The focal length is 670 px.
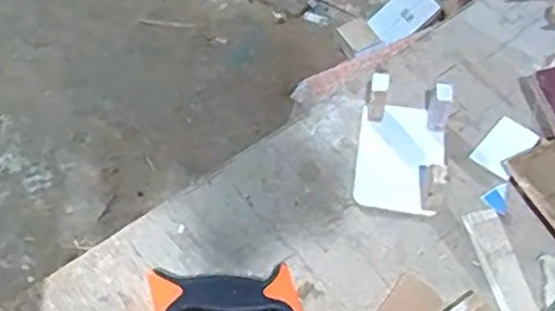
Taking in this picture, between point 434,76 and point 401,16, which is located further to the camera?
point 401,16

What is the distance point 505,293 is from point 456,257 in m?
0.05

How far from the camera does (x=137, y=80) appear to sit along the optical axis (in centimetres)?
162.4

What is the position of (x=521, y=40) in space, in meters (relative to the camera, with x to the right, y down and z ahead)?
(0.274, -0.129, 0.745)

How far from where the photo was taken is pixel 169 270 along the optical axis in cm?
58.0

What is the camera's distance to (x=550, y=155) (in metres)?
0.61

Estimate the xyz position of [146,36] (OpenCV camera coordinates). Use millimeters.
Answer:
(-333, -305, 1726)

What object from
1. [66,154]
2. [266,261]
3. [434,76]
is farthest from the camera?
[66,154]

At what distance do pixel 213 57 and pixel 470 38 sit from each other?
103.1cm

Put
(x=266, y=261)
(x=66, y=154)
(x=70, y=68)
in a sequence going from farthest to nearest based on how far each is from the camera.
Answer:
(x=70, y=68)
(x=66, y=154)
(x=266, y=261)

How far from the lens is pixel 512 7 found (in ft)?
2.53

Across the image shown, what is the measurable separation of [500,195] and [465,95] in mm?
120

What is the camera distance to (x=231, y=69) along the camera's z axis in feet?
5.51

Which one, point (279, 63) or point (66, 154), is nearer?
point (66, 154)

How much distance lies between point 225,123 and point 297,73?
240mm

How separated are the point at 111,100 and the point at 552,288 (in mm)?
1205

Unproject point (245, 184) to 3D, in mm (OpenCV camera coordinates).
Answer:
(-29, 27, 630)

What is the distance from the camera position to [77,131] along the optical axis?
1.53 metres

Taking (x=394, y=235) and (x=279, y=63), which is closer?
(x=394, y=235)

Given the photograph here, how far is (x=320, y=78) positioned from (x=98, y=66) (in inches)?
38.90

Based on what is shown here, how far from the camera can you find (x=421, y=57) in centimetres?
72.5

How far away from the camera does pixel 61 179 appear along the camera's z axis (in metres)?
1.47

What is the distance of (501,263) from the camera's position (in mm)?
581
